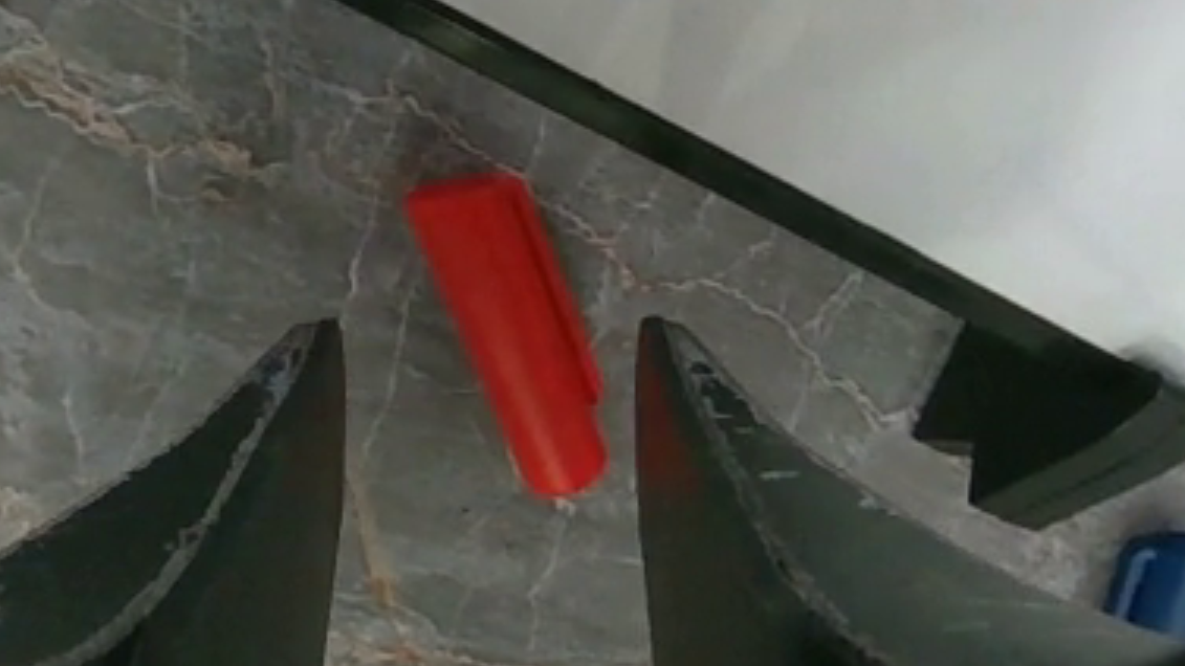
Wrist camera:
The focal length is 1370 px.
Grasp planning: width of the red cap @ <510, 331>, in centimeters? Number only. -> 1.4
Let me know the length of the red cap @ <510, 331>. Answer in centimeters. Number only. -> 4.1
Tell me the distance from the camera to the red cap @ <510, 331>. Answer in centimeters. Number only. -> 15.9
